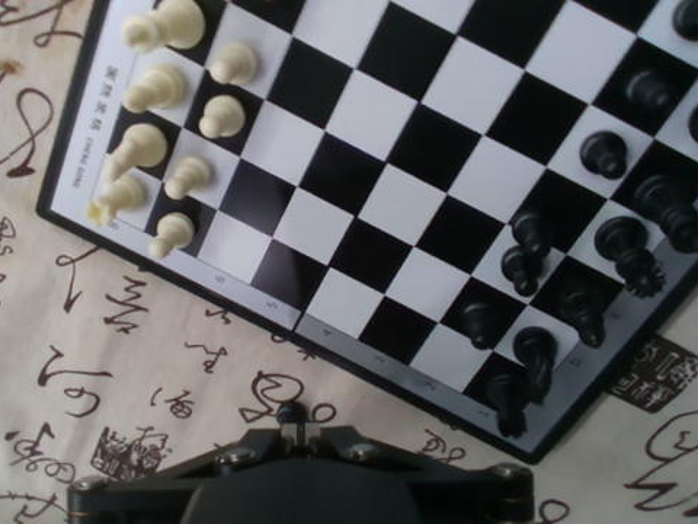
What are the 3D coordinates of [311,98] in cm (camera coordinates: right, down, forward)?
(-1.2, -5.4, 21.4)

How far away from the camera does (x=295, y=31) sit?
20.6 cm

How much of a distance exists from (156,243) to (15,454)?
0.176 metres

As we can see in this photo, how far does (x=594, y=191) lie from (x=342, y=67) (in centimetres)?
8.9

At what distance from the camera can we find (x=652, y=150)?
0.679 feet

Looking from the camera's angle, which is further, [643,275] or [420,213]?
[420,213]

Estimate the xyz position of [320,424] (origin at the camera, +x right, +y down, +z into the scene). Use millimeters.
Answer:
(-12, 71, 288)

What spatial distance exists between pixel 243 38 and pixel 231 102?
0.020 m

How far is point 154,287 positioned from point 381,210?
4.09 inches

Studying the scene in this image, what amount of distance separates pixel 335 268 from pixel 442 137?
0.061 meters

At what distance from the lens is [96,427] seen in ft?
1.016

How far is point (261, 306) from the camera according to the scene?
25.2 centimetres

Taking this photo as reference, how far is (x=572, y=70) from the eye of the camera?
7.88 inches

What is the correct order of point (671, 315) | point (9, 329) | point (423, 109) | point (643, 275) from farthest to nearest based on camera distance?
1. point (9, 329)
2. point (671, 315)
3. point (423, 109)
4. point (643, 275)

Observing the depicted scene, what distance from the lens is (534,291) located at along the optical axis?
0.696 feet

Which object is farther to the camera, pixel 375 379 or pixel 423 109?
pixel 375 379

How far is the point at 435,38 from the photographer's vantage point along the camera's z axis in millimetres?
201

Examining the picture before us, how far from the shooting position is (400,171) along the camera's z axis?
22.1 cm

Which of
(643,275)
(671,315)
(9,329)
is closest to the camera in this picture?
(643,275)

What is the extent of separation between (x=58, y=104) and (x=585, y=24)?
0.603ft

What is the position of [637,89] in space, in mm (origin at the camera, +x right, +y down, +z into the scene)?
(82, -49, 192)

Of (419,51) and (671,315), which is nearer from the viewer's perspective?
(419,51)

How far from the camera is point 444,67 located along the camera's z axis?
205 mm
